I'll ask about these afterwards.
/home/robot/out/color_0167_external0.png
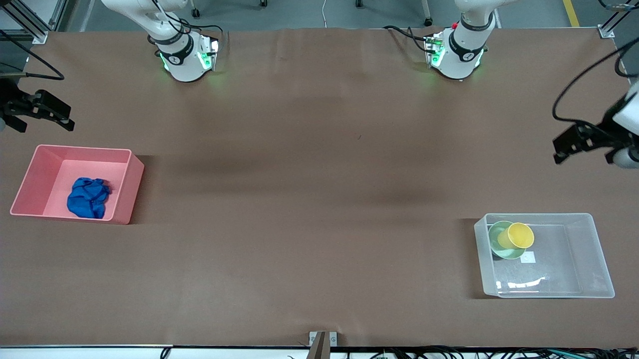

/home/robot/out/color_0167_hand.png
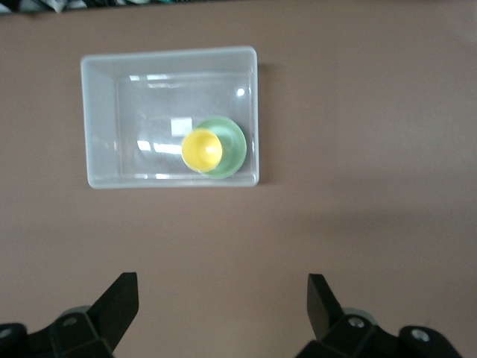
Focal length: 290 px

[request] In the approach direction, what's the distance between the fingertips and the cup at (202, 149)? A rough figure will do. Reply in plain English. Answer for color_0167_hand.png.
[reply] Approx. 35 cm.
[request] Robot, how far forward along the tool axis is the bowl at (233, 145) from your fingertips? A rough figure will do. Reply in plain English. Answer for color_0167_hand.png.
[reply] The bowl at (233, 145): 40 cm.
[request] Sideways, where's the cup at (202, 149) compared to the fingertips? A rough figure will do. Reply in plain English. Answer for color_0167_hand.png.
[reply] About 6 cm left.
